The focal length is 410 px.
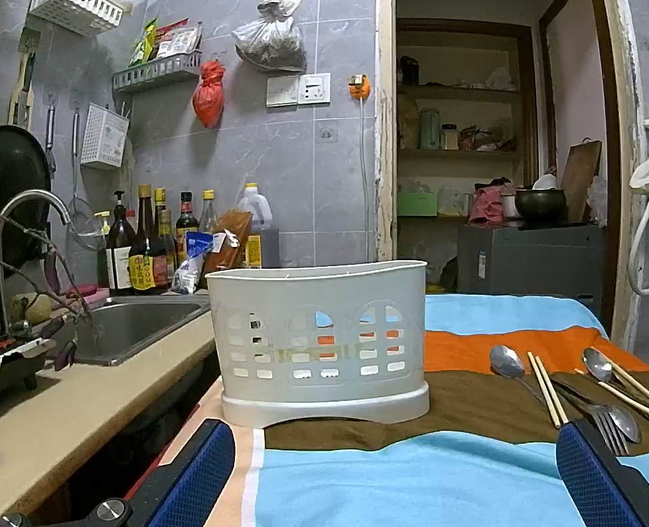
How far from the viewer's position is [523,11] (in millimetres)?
1891

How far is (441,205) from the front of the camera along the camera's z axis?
7.323ft

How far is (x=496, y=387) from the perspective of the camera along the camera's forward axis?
358mm

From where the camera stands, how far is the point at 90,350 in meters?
0.51

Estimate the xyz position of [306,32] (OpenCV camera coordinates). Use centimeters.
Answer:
(-7.3, -63.9, 99.9)

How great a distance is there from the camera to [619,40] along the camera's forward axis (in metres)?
0.85

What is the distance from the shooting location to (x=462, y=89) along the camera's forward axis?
83.33 inches

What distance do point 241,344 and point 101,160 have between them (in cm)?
85.9

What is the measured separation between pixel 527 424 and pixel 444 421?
0.227 ft

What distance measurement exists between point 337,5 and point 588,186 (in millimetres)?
1136

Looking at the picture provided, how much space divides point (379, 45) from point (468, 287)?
1.07m

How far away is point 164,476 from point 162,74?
1135mm

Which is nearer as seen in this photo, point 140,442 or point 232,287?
point 232,287

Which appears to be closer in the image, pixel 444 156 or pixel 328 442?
pixel 328 442

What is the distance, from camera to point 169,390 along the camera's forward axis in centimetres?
44.0

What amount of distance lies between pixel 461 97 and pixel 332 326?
89.79 inches

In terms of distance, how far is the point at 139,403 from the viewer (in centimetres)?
38.0

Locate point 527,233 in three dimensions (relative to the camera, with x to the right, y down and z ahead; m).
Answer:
(0.701, -0.119, 1.301)

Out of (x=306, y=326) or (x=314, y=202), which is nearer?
(x=306, y=326)

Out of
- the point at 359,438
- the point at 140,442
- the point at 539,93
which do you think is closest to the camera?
the point at 359,438

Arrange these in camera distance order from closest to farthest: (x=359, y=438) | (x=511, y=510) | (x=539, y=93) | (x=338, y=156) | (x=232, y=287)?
(x=511, y=510), (x=359, y=438), (x=232, y=287), (x=338, y=156), (x=539, y=93)

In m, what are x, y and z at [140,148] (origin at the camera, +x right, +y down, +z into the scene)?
(-0.567, -0.356, 1.120)

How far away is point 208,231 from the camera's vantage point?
106.5cm
